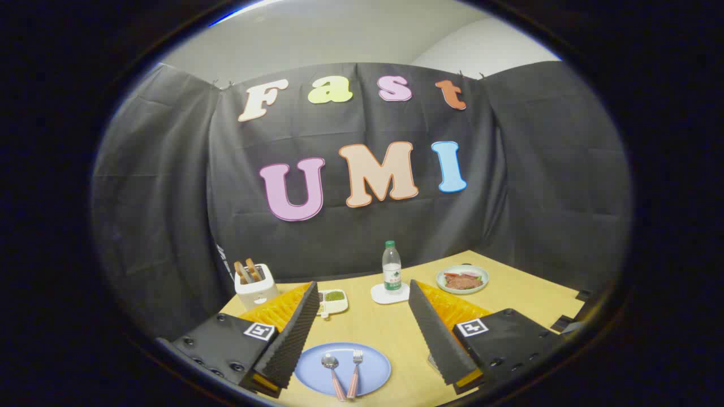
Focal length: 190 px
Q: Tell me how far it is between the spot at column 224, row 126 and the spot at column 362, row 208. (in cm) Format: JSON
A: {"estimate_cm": 98}
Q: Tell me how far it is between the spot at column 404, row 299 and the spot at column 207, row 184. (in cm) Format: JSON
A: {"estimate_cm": 114}
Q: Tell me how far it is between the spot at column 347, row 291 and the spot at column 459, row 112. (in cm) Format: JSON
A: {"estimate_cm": 127}
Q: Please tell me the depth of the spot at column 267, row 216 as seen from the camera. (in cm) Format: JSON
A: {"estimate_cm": 80}
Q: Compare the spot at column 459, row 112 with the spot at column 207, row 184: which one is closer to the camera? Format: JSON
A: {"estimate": "spot at column 207, row 184"}
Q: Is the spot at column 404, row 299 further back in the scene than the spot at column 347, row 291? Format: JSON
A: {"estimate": false}
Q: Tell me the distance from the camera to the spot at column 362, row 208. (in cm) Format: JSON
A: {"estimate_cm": 85}
